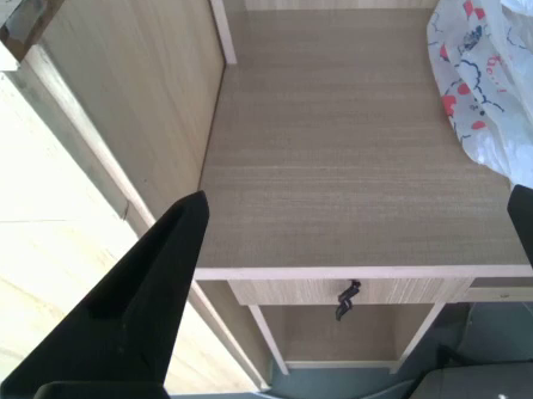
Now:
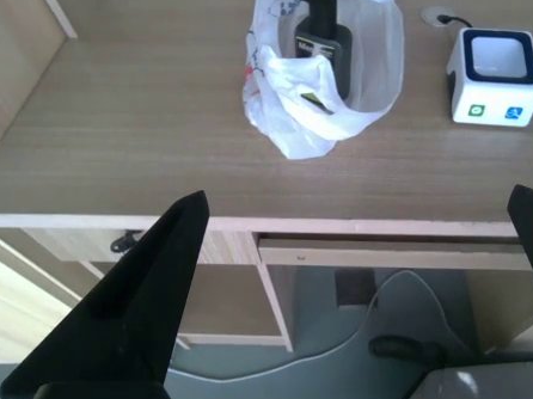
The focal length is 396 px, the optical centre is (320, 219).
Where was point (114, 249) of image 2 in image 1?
[341, 299]
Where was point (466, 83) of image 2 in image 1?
out of view
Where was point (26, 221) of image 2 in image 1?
[259, 275]
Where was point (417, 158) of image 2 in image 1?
out of view
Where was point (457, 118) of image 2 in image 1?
out of view
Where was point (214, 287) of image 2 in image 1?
[315, 311]
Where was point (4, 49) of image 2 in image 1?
[200, 83]
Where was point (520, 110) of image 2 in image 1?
out of view
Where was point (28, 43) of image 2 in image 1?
[209, 74]
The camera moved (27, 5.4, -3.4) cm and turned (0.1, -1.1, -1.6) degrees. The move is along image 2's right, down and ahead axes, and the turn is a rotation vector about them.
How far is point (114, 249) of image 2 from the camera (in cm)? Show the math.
Same point in image 1: (341, 299)
Lens distortion: small
Without the rotation = (341, 299) rotated by (-0.1, 1.1, 1.6) degrees = (346, 300)
Parallax in x = 346 - 114 = 232 px
Pixels from centre = 346 - 320 = 26 px
Depth = (focal length · move right - pixels from centre · move ahead) / parallax = (396 · 27 - 26 · (-3.4)) / 232 = (10692 - (-88.4)) / 232 = 10780.4 / 232 = 46.5 cm
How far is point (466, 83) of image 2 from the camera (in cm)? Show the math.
Same point in image 1: out of view, so can't triangulate
Estimated depth ≈ 45.9 cm
